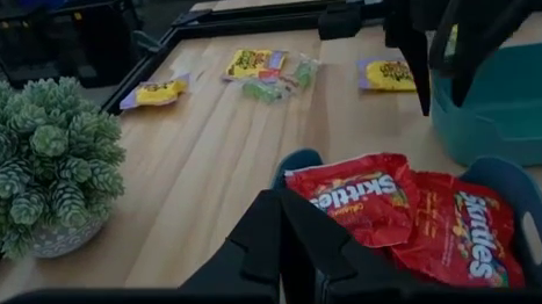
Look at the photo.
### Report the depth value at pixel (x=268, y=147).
Around 0.384m

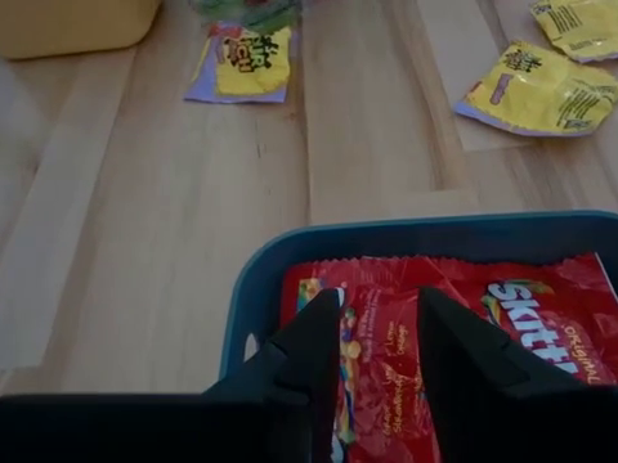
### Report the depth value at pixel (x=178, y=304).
Around 0.219m

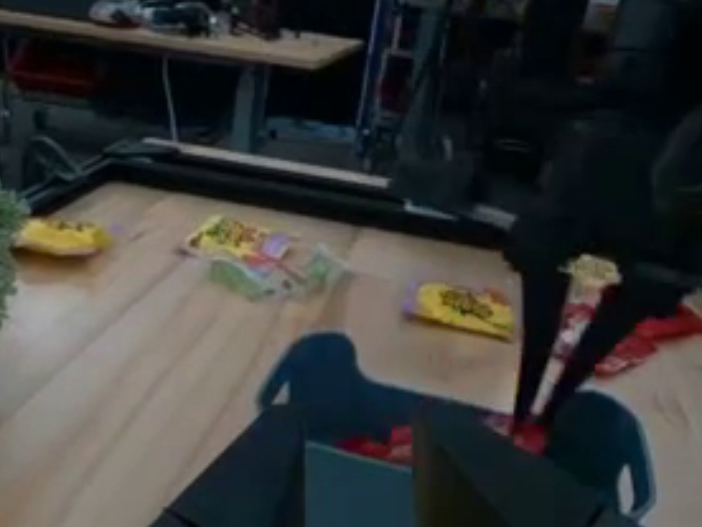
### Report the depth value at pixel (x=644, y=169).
Around 0.308m

